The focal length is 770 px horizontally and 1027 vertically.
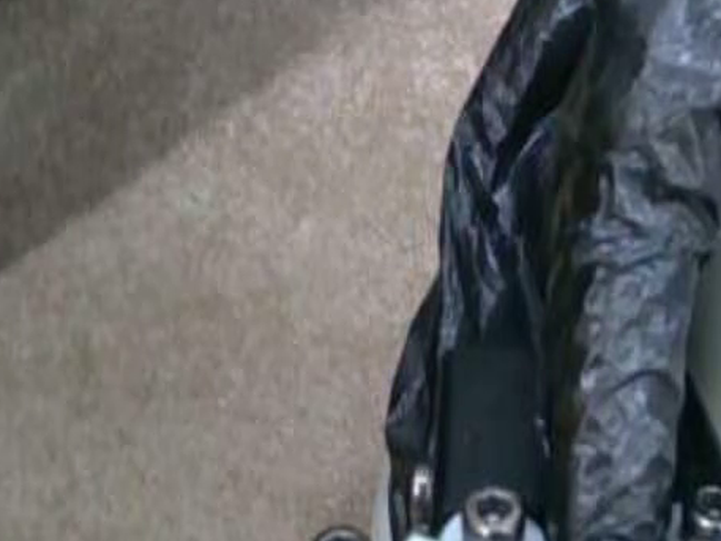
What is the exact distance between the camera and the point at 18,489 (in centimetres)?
41.3

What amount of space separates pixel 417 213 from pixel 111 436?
22.4 centimetres

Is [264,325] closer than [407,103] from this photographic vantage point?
Yes

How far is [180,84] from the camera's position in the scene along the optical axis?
529mm

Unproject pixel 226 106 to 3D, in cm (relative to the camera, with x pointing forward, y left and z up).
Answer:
(53.2, 8.5, 8.0)

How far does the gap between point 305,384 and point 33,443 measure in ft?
0.47

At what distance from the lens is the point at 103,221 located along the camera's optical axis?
1.574 feet

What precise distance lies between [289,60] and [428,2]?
0.415ft

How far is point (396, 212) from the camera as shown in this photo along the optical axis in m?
0.54

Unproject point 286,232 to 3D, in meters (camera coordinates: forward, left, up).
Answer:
(0.507, 0.045, 0.017)

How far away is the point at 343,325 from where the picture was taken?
1.619ft

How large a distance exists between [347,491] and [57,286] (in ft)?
0.60

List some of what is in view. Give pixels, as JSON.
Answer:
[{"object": "black bag liner", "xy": [627, 158]}]

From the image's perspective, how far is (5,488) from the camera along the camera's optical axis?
41.2cm

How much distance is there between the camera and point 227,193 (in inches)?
20.00

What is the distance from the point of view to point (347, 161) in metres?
0.54

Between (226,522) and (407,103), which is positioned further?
(407,103)
